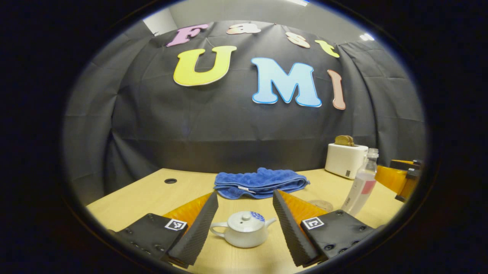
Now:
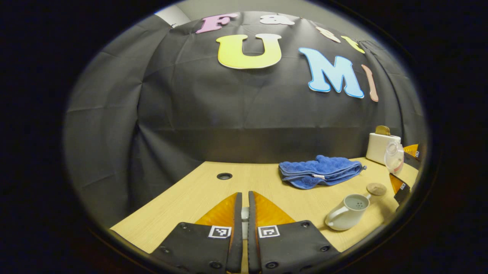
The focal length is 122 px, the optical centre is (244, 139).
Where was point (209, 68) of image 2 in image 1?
[166, 84]
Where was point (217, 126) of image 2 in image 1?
[168, 138]
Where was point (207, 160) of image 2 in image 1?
[164, 167]
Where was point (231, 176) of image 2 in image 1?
[176, 181]
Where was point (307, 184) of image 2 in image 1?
[233, 195]
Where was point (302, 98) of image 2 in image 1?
[245, 111]
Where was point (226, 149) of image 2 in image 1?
[176, 158]
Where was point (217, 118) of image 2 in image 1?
[168, 131]
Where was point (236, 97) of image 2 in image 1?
[183, 112]
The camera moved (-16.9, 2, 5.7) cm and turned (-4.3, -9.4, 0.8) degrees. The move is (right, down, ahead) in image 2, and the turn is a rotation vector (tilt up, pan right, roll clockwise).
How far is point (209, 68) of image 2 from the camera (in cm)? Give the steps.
Match in image 1: (166, 84)
Lens distortion: too large to triangulate
Depth ≈ 45.4 cm
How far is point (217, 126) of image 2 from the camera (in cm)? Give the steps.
Match in image 1: (168, 138)
Lens distortion: too large to triangulate
Depth ≈ 51.9 cm
